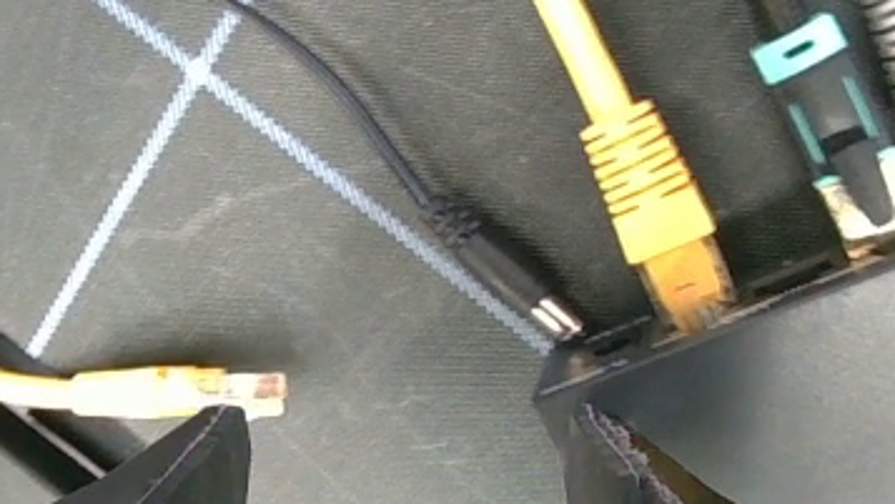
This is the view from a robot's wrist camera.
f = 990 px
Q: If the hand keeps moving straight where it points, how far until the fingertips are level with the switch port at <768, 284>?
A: Roughly 1.9 cm
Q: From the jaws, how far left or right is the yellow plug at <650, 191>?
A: 3.7 cm to the right
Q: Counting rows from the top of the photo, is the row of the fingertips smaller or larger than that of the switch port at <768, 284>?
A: Larger
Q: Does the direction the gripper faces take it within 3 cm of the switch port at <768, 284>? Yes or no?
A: No
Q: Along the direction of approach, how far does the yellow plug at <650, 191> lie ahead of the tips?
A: Roughly 2.7 cm
